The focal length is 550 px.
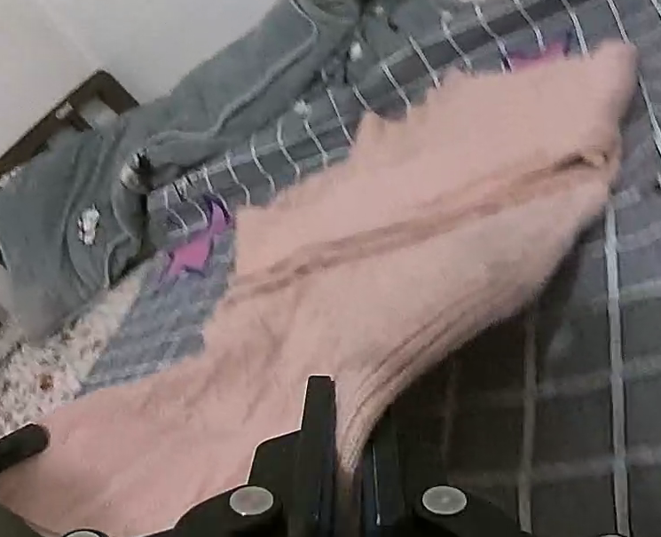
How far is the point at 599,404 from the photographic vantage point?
0.668ft

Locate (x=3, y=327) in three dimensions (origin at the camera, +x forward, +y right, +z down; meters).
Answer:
(1.030, -0.706, 0.132)

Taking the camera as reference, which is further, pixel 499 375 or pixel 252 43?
pixel 252 43

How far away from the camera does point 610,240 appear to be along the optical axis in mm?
259

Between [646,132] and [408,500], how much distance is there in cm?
31.0

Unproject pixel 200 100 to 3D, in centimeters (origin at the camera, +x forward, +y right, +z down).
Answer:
(80.7, -20.2, -25.9)

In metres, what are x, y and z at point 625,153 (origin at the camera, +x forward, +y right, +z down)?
(0.302, 0.184, -0.071)

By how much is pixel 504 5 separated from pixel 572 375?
408mm

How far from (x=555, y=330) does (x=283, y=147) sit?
494 mm

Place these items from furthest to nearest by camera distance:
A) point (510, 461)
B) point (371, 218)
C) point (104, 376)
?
point (104, 376), point (371, 218), point (510, 461)

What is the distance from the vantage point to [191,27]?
115.8cm

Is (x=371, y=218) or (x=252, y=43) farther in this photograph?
(x=252, y=43)

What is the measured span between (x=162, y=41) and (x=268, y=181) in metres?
0.74

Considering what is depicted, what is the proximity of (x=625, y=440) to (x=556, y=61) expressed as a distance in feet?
1.19

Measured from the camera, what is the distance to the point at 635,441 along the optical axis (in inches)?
7.17

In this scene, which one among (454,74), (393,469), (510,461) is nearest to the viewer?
(393,469)

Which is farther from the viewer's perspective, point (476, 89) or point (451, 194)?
point (476, 89)

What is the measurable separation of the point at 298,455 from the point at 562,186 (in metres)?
0.28

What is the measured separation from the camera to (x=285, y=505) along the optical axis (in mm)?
82

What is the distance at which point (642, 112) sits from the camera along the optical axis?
1.034 ft

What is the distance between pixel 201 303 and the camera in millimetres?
571

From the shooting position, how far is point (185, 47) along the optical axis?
1.21m

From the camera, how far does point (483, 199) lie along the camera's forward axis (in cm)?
34.4
